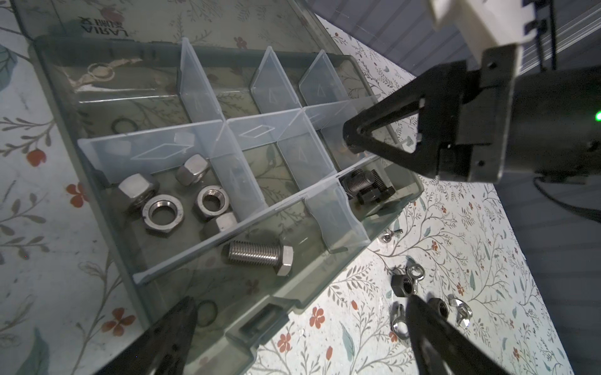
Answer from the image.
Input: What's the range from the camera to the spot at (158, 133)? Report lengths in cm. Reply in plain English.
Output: It's 12.0 centimeters away.
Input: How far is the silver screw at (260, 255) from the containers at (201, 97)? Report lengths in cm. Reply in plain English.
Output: 11.9 centimeters
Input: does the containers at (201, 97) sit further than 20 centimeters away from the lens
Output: no
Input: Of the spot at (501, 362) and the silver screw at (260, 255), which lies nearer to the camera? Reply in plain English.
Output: It's the silver screw at (260, 255).
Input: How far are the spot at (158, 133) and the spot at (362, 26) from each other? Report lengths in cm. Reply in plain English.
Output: The distance is about 48.4 centimeters.
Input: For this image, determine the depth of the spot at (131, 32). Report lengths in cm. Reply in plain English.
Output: I'd estimate 18.5 centimeters.
